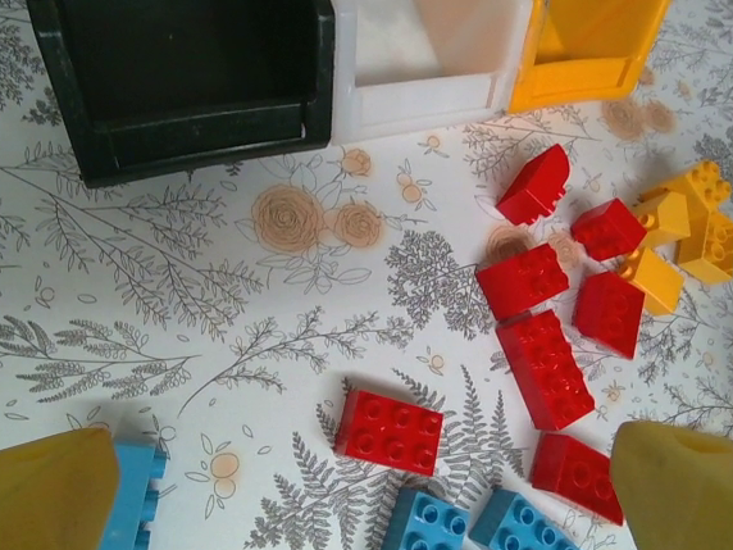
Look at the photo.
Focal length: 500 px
<question>Which is closer: the point at [686, 173], the point at [349, 77]?</question>
<answer>The point at [349, 77].</answer>
<question>The point at [304, 225] and the point at [593, 87]: which of them is farther from the lens?</question>
<answer>The point at [593, 87].</answer>
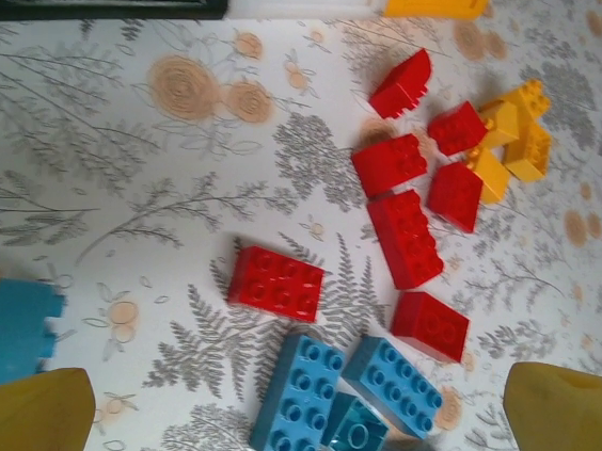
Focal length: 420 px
<question>Which is closer: the point at [555, 317], the point at [206, 279]?</question>
<answer>The point at [206, 279].</answer>
<question>The point at [120, 368] and the point at [249, 318]: which of them is farther from the lens?</question>
<answer>The point at [249, 318].</answer>
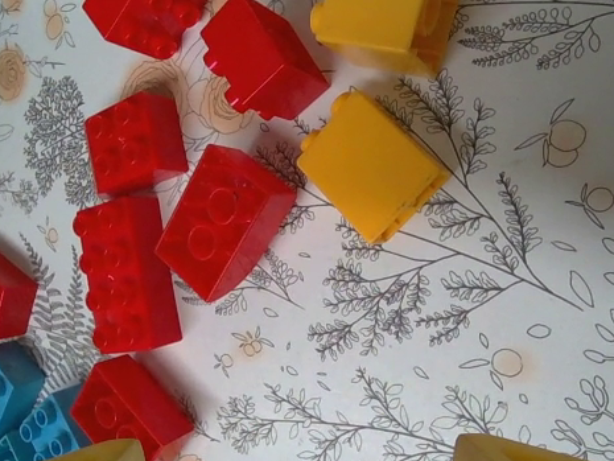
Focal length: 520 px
<question>Which is closer: the point at [176, 383], the point at [27, 120]?</question>
<answer>The point at [176, 383].</answer>
<question>The point at [178, 93] and the point at [419, 322]: which of them is farther from the lens?</question>
<answer>The point at [178, 93].</answer>
